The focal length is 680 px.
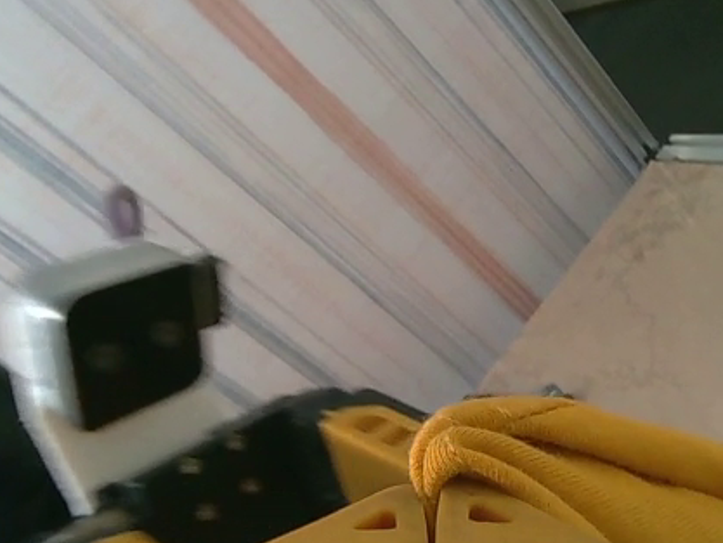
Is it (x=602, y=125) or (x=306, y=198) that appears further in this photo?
(x=602, y=125)

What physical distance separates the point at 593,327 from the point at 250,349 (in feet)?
1.207

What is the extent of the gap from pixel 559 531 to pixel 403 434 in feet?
0.446

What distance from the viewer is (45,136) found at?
66.0 cm

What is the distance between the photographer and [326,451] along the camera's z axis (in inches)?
8.46

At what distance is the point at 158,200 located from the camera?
0.701m

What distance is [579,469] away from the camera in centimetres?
9.5

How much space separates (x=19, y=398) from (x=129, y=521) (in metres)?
0.086

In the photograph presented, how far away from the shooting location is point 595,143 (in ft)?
2.749

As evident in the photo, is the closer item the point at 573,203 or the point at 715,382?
the point at 715,382

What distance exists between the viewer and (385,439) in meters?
0.206

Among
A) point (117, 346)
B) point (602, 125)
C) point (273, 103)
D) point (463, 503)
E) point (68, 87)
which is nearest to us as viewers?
point (463, 503)

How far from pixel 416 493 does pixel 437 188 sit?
720mm

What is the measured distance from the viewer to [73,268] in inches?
7.46

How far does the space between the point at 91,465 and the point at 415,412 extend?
0.095m

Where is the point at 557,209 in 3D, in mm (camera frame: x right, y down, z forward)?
(248, -79, 844)

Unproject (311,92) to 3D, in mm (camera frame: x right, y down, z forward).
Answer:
(-52, -188, 727)

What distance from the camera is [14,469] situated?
0.243 metres

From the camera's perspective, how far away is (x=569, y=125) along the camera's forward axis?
0.823m

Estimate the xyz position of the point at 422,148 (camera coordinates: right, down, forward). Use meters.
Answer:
(0.070, -0.140, 0.775)

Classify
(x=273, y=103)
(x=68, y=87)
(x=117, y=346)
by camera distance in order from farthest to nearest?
1. (x=273, y=103)
2. (x=68, y=87)
3. (x=117, y=346)

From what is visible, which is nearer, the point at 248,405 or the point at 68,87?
the point at 68,87

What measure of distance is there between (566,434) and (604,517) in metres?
0.012
